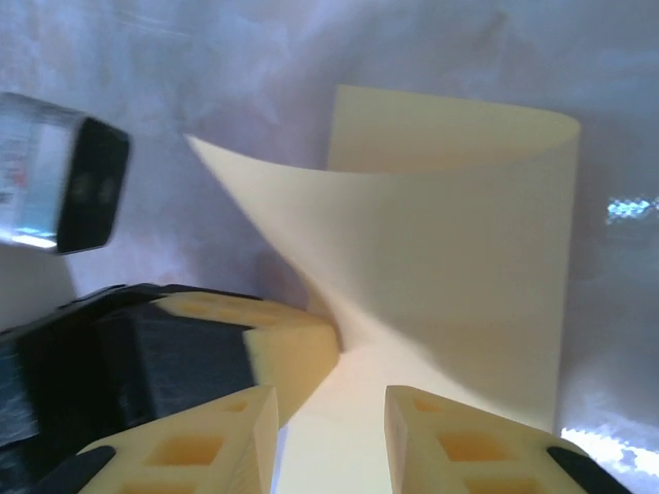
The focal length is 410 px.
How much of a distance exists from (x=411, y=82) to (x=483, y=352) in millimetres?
78

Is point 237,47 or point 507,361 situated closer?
point 507,361

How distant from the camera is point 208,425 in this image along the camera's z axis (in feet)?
0.233

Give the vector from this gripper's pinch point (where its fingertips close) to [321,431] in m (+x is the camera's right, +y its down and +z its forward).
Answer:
(-0.004, 0.037, 0.069)

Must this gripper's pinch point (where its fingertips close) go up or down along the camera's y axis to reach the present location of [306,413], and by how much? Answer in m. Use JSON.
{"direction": "down", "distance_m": 0.032}

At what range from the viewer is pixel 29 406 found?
91 mm

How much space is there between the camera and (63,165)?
101mm

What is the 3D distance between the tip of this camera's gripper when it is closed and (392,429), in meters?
0.016

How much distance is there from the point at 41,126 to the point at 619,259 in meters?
0.139

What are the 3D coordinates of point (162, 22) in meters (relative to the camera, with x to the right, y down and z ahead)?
(-0.081, -0.110, 0.193)

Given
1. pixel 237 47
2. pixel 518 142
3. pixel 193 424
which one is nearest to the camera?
pixel 193 424

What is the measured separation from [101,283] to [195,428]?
0.924 feet

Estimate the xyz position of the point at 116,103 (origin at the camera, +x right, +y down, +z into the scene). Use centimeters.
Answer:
(-12.7, -8.8, 23.9)

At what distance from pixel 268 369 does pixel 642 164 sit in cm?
10.2

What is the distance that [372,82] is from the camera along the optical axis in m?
0.121

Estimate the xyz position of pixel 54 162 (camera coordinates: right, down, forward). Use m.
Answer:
(-0.069, -0.022, 0.100)

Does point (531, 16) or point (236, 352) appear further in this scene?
point (236, 352)

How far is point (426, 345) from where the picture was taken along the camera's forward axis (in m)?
0.123

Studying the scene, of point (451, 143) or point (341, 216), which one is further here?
point (341, 216)

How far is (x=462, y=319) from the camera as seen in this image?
11.4 centimetres

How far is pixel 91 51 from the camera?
9.97 inches

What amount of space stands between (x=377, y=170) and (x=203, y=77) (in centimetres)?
10.2

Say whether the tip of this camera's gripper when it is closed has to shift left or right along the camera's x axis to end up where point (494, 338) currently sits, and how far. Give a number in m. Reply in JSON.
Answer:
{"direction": "right", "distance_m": 0.044}

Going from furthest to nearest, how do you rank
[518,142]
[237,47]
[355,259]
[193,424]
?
[237,47]
[355,259]
[518,142]
[193,424]

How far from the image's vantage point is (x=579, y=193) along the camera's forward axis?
3.55 inches

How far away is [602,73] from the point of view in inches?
3.30
